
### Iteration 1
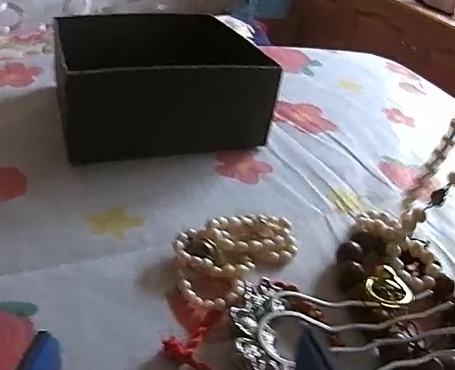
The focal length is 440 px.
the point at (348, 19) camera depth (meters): 1.713
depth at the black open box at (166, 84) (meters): 0.230

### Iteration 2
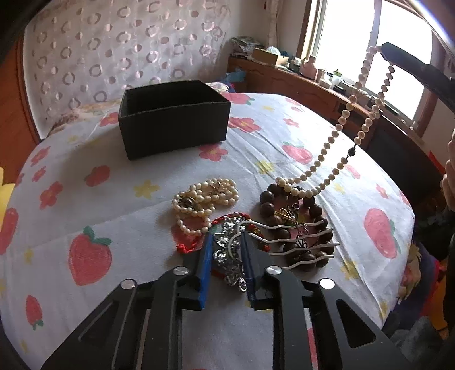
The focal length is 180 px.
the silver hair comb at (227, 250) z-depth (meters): 0.111
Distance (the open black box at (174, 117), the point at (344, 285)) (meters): 0.233
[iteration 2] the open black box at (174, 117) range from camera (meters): 0.166
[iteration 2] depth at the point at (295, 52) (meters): 1.376

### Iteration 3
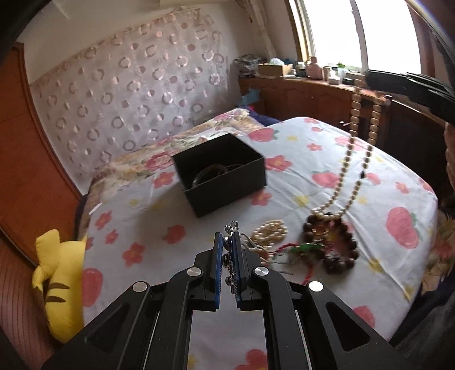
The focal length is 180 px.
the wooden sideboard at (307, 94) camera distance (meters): 1.260
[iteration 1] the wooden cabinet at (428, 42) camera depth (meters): 1.391
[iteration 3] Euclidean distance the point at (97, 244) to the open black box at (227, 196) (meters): 0.274

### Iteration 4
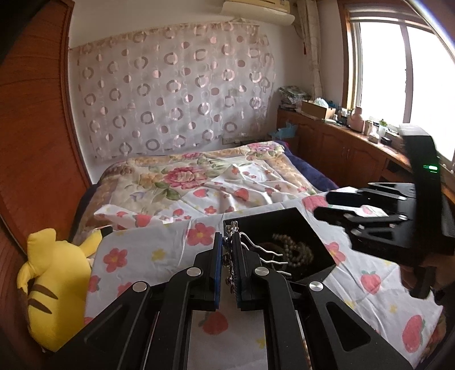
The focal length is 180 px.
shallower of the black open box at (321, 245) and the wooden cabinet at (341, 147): black open box
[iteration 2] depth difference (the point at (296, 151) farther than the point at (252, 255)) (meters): 0.150
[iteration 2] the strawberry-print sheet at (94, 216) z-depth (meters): 0.128
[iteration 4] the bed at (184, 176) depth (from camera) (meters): 1.031
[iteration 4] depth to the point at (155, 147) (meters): 1.842
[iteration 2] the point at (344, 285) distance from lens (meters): 0.113
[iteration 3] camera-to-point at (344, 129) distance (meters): 0.842
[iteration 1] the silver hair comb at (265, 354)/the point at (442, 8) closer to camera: silver hair comb at (265, 354)
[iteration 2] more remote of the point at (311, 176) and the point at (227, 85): point at (227, 85)
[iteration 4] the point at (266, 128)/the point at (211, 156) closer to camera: point at (211, 156)
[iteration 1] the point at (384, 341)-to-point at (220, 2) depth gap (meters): 2.046
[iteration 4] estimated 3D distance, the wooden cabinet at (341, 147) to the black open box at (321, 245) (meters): 1.462
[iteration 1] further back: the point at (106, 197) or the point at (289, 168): point at (289, 168)
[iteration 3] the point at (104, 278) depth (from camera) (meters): 0.207
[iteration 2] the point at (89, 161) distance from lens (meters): 0.174
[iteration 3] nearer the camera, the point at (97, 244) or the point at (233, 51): point at (97, 244)
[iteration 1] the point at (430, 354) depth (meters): 0.155
